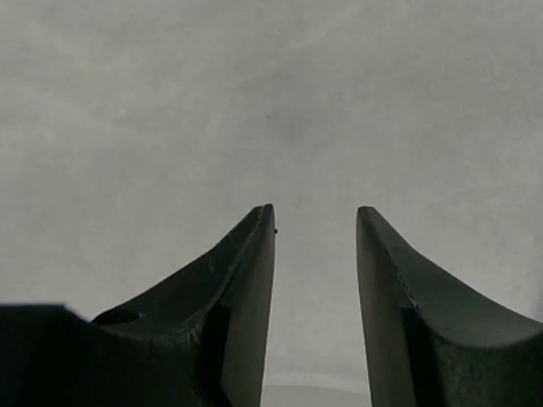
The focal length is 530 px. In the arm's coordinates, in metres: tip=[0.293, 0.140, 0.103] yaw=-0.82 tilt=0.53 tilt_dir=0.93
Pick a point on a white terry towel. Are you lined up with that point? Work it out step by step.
White terry towel: pixel (90, 108)
Going straight down, the gripper lands at: (337, 126)
Offset right in the picture: about -0.110 m
Offset up in the picture: about 0.007 m
Picture right, in the arm's axes = (cos(yaw), sin(yaw)) = (cos(-0.82), sin(-0.82)) = (0.682, -0.731)
Picture up, in the arm's axes = (-sin(yaw), cos(yaw)) = (0.731, 0.682)
Move = offset right * picture right + offset up * picture up = -0.110 * (0.682, -0.731) + 0.007 * (0.731, 0.682) = (-0.070, 0.085) m
Goal = tip + move = (0.293, 0.140) + (-0.070, 0.085) = (0.223, 0.225) m
Distance to move = sqrt((-0.070)^2 + 0.085^2) = 0.110 m
Lined up (within 0.02 m)? 0.110 >= 0.02, so no
